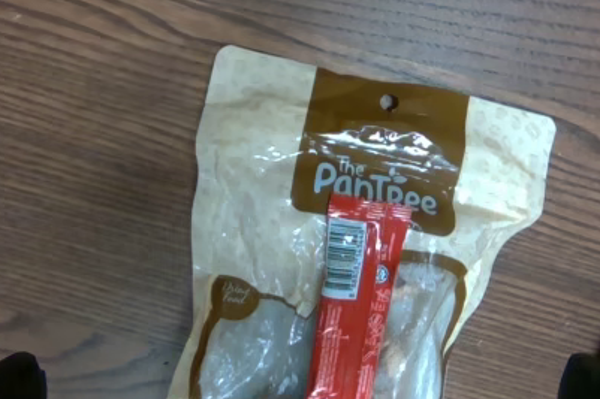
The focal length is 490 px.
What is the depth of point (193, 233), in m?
0.22
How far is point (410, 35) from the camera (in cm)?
21.2
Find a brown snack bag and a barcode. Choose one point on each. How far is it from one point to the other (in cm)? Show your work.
Brown snack bag: at (313, 132), depth ~ 20.2 cm
Barcode: at (346, 230), depth ~ 19.5 cm
Offset in the image plane ~ 4.3 cm
Depth offset = 20.2 - 19.5 = 0.7 cm
Straight-line distance = sqrt(offset in the image plane**2 + depth offset**2) = sqrt(4.3**2 + 0.7**2) = 4.4 cm
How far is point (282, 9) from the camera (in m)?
0.21
